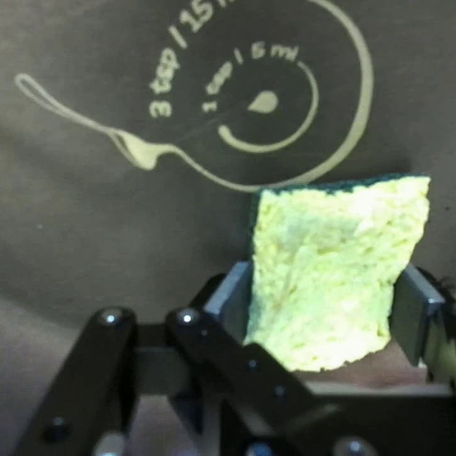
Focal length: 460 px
Operator: In the real world, how wide is the sponge?
Robot: approximately 4.7 centimeters
Operator: Estimate the distance between the camera and the sponge.
Robot: approximately 13.7 centimeters
